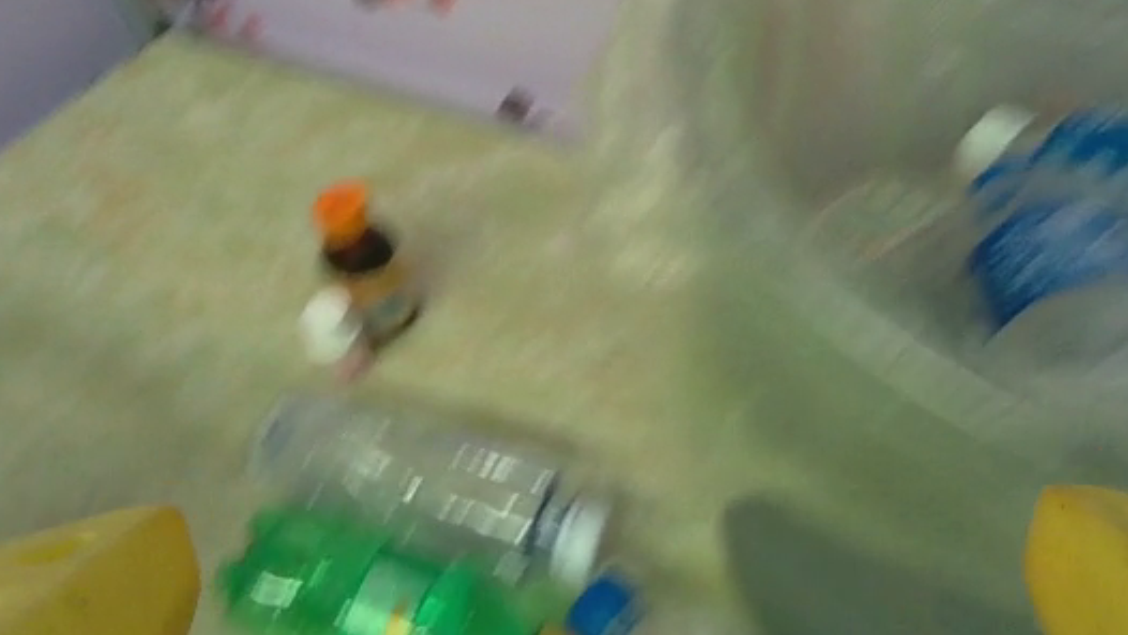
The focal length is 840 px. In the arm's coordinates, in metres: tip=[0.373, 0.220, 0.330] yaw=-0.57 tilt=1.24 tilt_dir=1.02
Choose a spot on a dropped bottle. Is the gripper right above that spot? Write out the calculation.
Dropped bottle: pixel (1092, 213)
Where the gripper would land: below the image
Gap right in the image ≈ 0.132 m
Gap up in the image ≈ 0.124 m
Image right, in the arm's axes = (cos(yaw), sin(yaw)) = (cos(-0.57), sin(-0.57)) = (0.842, -0.540)
Image up, in the arm's axes = (-sin(yaw), cos(yaw)) = (0.540, 0.842)
Move = gap right · image right + gap up · image up = 0.132 · (0.842, -0.540) + 0.124 · (0.540, 0.842) = (0.178, 0.033) m
Goal = tip + move = (0.373, 0.220) + (0.178, 0.033) = (0.551, 0.253) m
Length of the move = √(0.178² + 0.033²) = 0.181 m
Lined up (within 0.02 m)? 0.181 ≥ 0.02, so no
